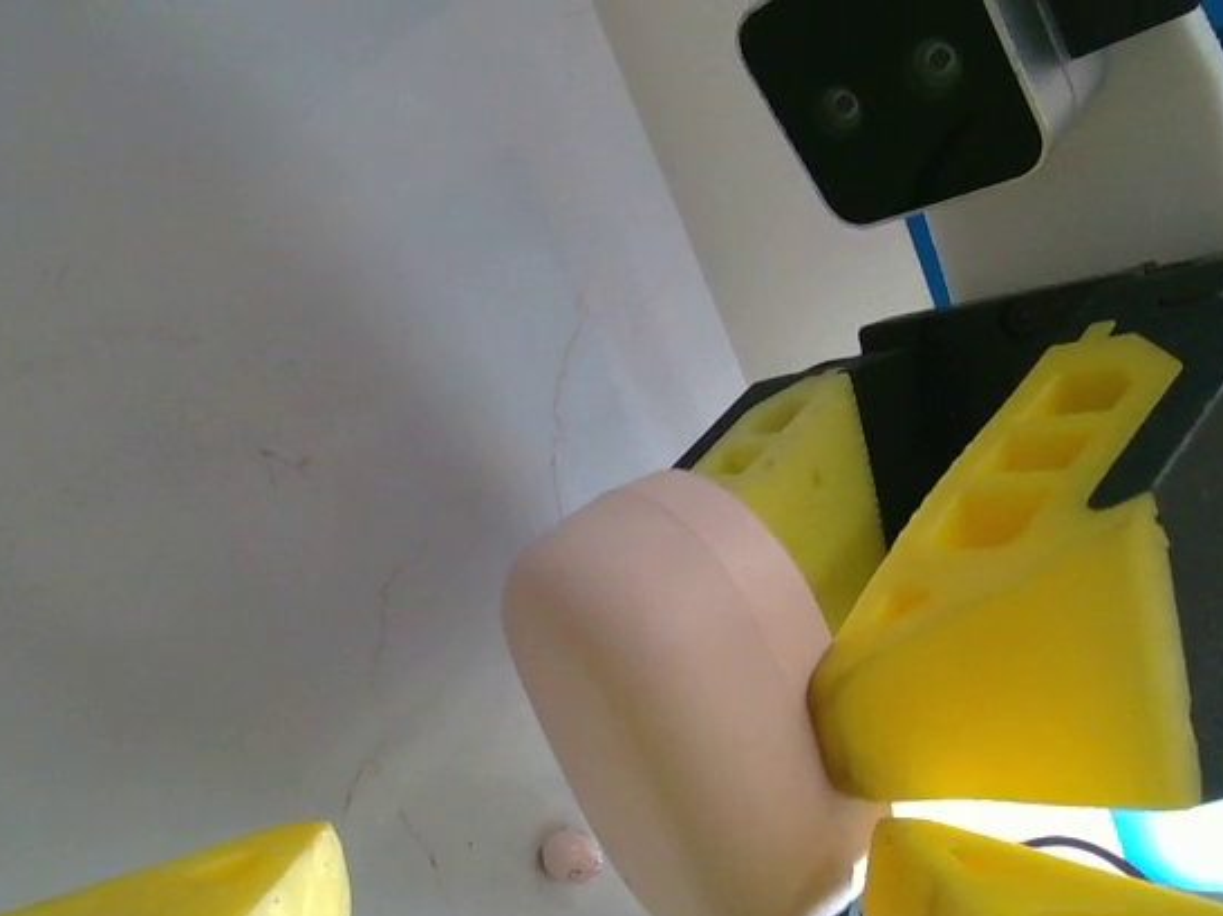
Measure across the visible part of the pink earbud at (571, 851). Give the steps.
Actual size: about 1.8 cm
Edges: (571, 825), (571, 883)
Size in the image = 883 - 825 = 58 px
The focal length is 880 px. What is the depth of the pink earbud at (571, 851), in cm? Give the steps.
Depth = focal length * actual size / size in the image = 880 * 1.8 / 58 = 27.3 cm
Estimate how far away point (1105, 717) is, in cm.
8.8
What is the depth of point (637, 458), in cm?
42.7
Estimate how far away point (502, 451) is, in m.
0.328
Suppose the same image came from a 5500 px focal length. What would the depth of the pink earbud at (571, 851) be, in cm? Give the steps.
Depth = focal length * actual size / size in the image = 5500 * 1.8 / 58 = 170.7 cm
